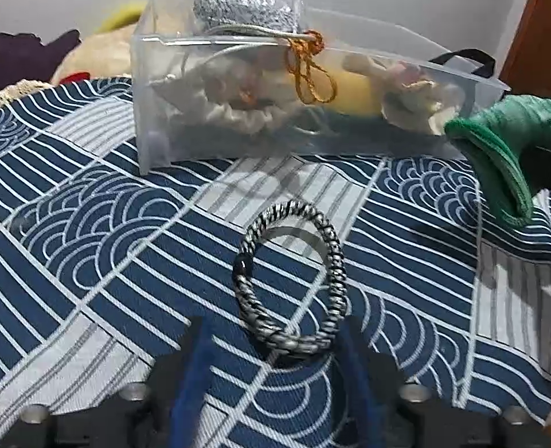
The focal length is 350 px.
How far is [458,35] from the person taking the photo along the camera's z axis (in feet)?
5.444

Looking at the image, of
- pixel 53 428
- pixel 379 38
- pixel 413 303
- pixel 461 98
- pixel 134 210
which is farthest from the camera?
pixel 379 38

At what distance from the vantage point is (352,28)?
0.309 metres

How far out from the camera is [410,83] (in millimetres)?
193

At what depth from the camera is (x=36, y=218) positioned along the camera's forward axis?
5.88 inches

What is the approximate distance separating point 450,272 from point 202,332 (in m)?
0.121

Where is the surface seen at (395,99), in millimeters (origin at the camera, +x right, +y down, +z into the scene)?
(74, -77, 200)

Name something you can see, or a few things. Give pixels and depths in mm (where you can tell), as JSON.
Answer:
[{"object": "bed cover", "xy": [47, 268], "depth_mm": 130}, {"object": "clear plastic bin", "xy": [156, 142]}]

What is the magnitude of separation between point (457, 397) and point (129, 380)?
119 mm

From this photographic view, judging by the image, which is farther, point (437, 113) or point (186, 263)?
point (437, 113)

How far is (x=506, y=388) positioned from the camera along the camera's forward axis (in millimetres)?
109

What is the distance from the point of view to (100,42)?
22.92 inches

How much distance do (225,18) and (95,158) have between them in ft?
0.366

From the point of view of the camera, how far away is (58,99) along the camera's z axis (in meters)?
0.249

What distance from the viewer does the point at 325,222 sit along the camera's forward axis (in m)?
0.170

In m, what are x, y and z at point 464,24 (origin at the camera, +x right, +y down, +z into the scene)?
(1.102, -1.179, 1.611)

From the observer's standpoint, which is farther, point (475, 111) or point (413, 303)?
point (475, 111)

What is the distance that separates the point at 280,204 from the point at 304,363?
0.085m
